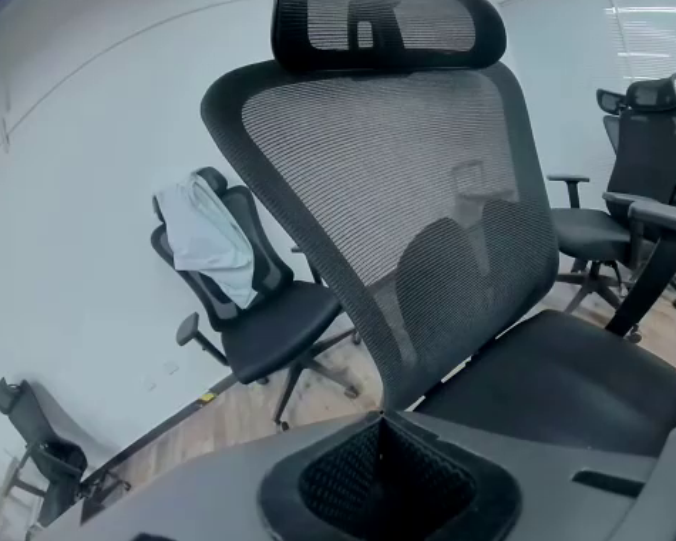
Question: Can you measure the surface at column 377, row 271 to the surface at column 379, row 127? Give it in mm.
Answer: 177 mm

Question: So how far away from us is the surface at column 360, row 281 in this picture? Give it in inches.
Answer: 9.5 in

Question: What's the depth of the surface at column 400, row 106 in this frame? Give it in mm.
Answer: 246 mm

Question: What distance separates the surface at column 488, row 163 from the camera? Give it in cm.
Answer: 27.1 cm

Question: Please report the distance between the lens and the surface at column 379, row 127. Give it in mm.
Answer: 242 mm

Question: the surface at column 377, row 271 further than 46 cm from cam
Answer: No

